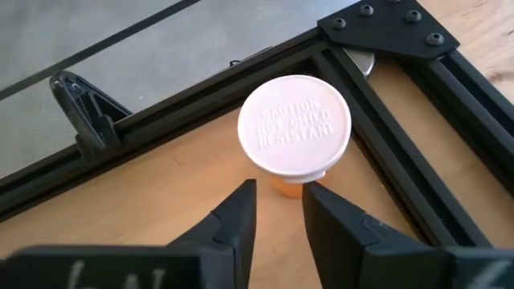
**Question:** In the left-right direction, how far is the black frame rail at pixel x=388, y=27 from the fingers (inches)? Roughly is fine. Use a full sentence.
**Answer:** The side-to-side move that centers the gripper on the black frame rail at pixel x=388, y=27 is 3 in to the right.

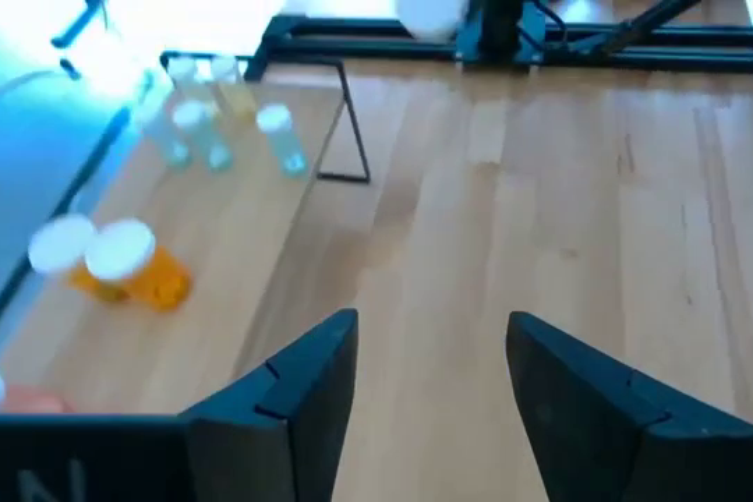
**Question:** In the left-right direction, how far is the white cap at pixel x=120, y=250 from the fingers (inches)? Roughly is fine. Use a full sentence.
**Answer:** The side-to-side move that centers the gripper on the white cap at pixel x=120, y=250 is 8 in to the left.

